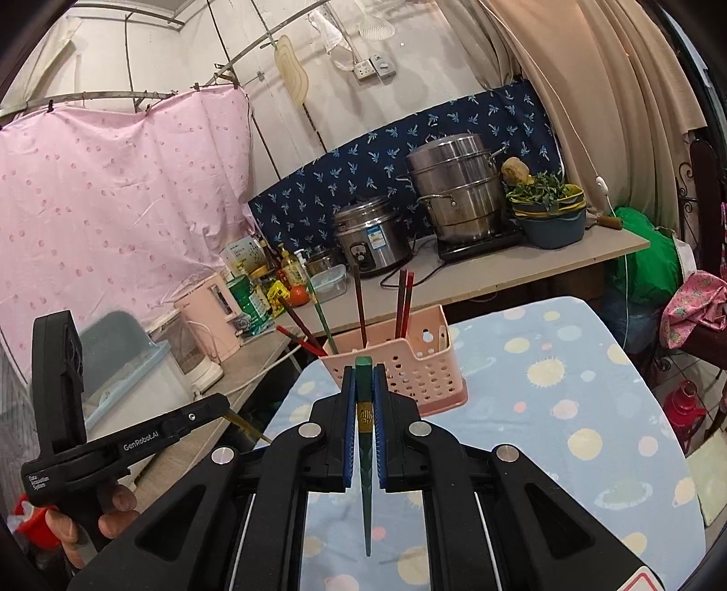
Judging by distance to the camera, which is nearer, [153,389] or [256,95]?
[153,389]

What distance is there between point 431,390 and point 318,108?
131.9 cm

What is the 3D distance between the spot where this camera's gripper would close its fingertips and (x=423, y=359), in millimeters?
251

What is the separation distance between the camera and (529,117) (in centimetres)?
77.5

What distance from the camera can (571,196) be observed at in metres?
0.54

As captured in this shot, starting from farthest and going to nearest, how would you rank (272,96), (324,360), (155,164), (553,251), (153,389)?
(272,96), (155,164), (553,251), (153,389), (324,360)

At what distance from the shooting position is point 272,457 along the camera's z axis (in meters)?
0.06

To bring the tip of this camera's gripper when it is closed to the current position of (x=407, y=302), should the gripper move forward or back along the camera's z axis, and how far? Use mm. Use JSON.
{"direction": "forward", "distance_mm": 218}

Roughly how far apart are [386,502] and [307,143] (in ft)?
4.60

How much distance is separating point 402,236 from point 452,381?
0.72 m

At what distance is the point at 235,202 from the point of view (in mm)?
1148

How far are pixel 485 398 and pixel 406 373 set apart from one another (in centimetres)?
13.0

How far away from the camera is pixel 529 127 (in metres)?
0.78

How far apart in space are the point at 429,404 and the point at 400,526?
0.19m

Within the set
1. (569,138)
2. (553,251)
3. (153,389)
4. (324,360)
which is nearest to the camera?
(324,360)

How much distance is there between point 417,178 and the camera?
79.7 centimetres

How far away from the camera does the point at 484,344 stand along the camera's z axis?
0.49 meters

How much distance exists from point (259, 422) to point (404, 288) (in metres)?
0.63

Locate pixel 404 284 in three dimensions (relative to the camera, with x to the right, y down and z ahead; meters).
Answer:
(0.047, -0.025, 0.340)

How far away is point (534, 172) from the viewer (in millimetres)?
857

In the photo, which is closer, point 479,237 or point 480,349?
point 480,349

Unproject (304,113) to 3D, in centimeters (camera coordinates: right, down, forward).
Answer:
(-29.9, -93.3, 112.0)

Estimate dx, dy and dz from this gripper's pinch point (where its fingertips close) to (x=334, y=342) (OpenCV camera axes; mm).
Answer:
(-51, 22, 320)

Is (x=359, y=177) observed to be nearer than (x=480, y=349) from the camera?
No

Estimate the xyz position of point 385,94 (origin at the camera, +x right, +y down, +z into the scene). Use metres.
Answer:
(0.090, -0.956, 1.013)

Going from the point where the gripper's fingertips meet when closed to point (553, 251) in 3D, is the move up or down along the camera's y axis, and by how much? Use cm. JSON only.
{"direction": "up", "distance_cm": 18.4}

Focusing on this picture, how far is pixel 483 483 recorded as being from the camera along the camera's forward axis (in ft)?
0.20
